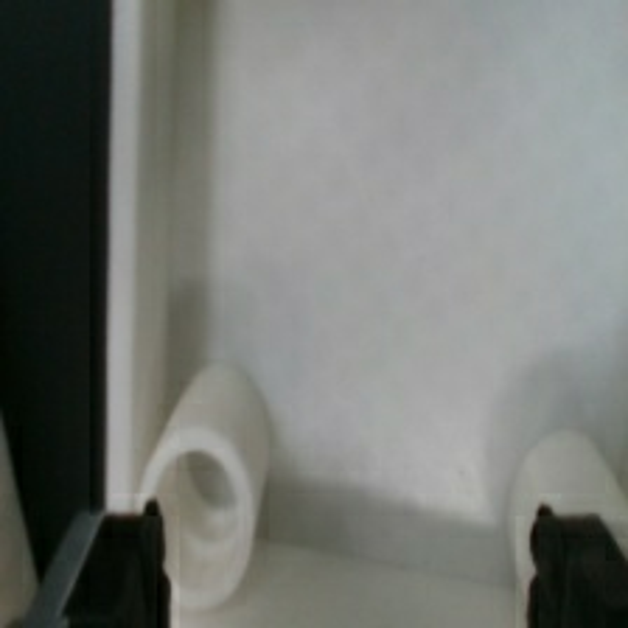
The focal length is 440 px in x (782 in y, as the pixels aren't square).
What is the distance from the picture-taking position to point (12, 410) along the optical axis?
0.153 metres

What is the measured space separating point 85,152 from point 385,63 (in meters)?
0.096

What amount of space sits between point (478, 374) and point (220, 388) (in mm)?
87

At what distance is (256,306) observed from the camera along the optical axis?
0.485 feet

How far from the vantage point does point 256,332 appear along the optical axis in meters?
0.149

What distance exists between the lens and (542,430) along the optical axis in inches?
6.04

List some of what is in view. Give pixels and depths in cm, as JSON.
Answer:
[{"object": "round hollow boss", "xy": [211, 478], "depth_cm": 13.2}]

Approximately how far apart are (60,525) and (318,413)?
0.276 ft

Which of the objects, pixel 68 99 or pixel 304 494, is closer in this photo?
pixel 68 99

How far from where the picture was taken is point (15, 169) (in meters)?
0.143

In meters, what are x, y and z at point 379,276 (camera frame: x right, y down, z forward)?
(0.020, -0.006, 0.145)

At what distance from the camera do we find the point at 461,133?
13.7 centimetres

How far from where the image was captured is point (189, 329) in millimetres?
151

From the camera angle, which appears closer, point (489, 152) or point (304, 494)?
point (489, 152)

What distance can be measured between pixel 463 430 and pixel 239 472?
80mm

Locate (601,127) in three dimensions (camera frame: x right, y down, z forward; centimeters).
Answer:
(8.7, -3.1, 13.6)

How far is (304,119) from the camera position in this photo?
13.7 cm
